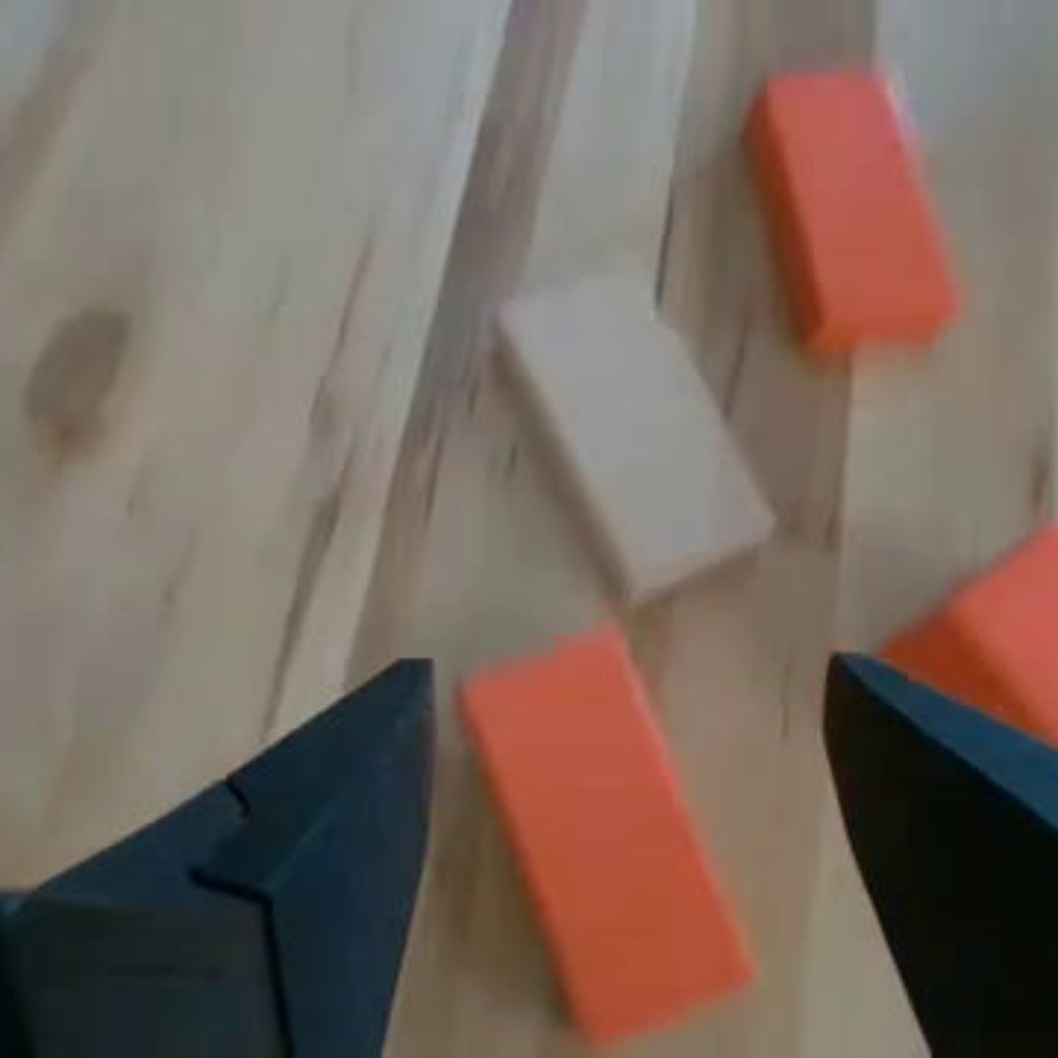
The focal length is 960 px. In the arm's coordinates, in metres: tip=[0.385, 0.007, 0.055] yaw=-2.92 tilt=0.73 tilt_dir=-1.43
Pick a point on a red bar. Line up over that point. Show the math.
Red bar: pixel (601, 833)
Spot straight below the gripper: (594, 754)
Gap right in the picture ≈ 0.001 m
Gap up in the picture ≈ -0.011 m
Picture right, in the arm's axes = (cos(yaw), sin(yaw)) = (cos(-2.92), sin(-2.92)) = (-0.976, -0.220)
Picture up, in the arm's axes = (-sin(yaw), cos(yaw)) = (0.220, -0.976)
Move = gap right × picture right + gap up × picture up = 0.001 × (-0.976, -0.220) + (-0.011) × (0.220, -0.976) = (-0.003, 0.011) m
New position = tip + move = (0.385, 0.007) + (-0.003, 0.011) = (0.382, 0.018) m
Length of the move = √((-0.003)² + 0.011²) = 0.011 m
Lined up to begin with (within 0.02 m)? 0.011 < 0.02, so yes
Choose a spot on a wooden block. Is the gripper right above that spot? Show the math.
Wooden block: pixel (636, 442)
Spot straight below the gripper: (594, 754)
Gap right in the picture ≈ 0.009 m
Gap up in the picture ≈ 0.057 m
Picture right, in the arm's axes = (cos(yaw), sin(yaw)) = (cos(-2.92), sin(-2.92)) = (-0.976, -0.220)
Picture up, in the arm's axes = (-sin(yaw), cos(yaw)) = (0.220, -0.976)
Move = gap right × picture right + gap up × picture up = 0.009 × (-0.976, -0.220) + 0.057 × (0.220, -0.976) = (0.004, -0.058) m
New position = tip + move = (0.385, 0.007) + (0.004, -0.058) = (0.389, -0.051) m
Length of the move = √(0.004² + (-0.058)²) = 0.058 m
Lined up (within 0.02 m)? 0.058 ≥ 0.02, so no
